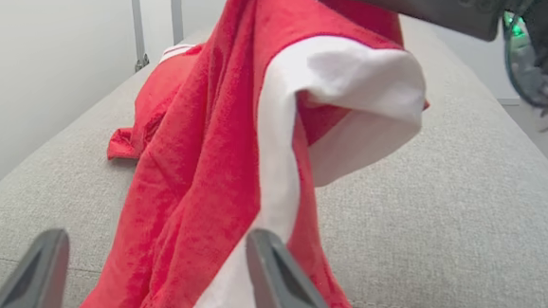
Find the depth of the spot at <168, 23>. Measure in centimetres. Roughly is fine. 150 centimetres from the camera.
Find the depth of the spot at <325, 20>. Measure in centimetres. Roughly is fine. 17 centimetres from the camera.
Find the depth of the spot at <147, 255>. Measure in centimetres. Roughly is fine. 21 centimetres from the camera.
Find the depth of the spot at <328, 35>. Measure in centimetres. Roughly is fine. 16 centimetres from the camera.
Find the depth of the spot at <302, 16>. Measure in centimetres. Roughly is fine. 17 centimetres from the camera.
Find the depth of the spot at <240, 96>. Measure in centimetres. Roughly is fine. 18 centimetres from the camera.
